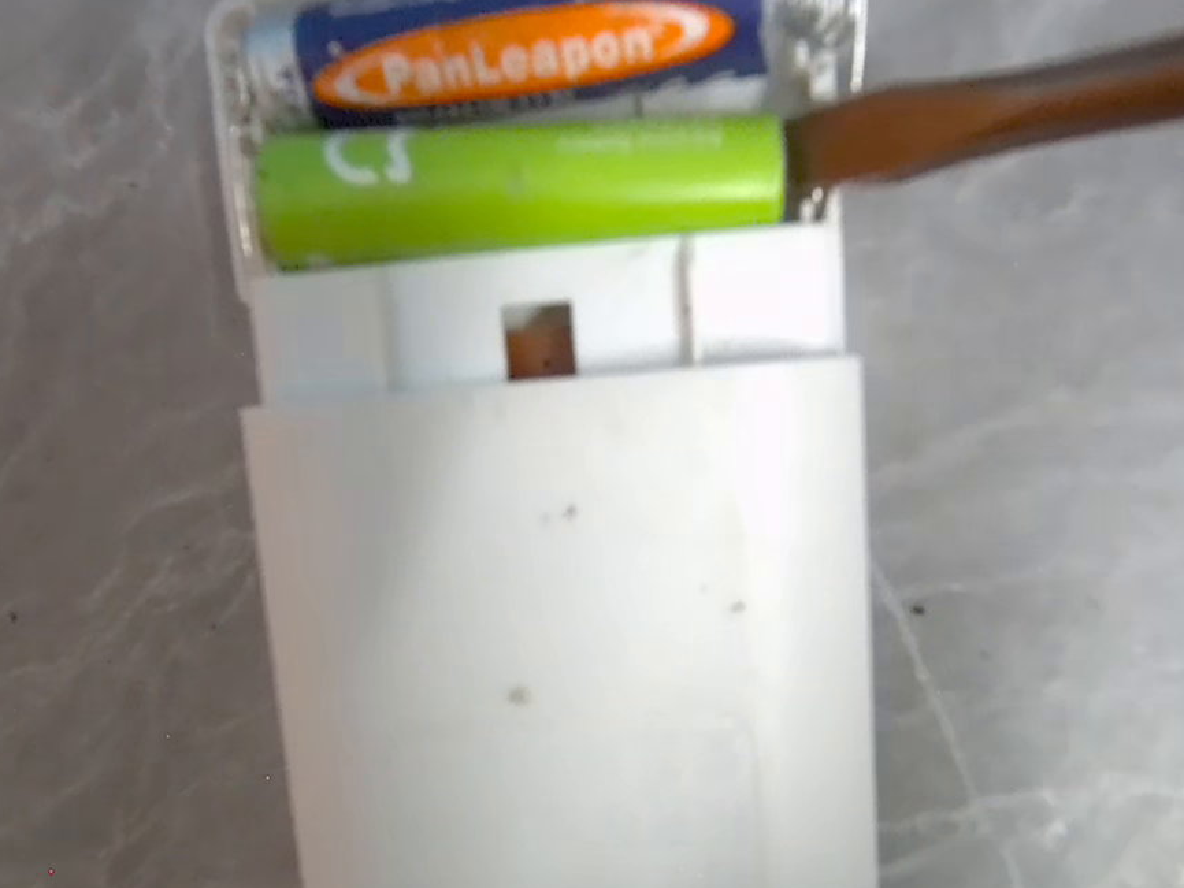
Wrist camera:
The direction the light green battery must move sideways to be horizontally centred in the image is right.
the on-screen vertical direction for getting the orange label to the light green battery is down
